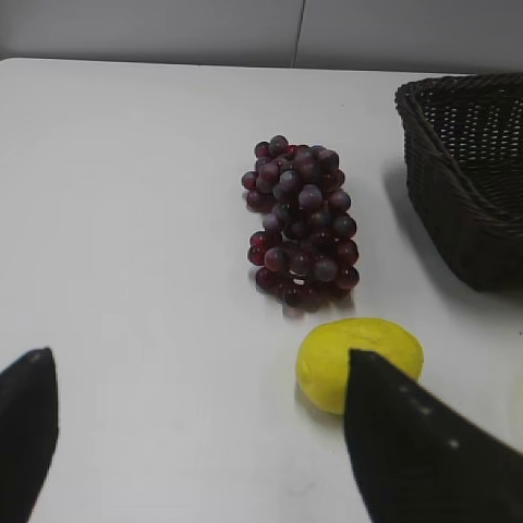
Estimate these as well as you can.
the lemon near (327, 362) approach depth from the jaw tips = 6.6 in.
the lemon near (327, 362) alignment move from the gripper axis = Right by 3.0 in, down by 3.9 in.
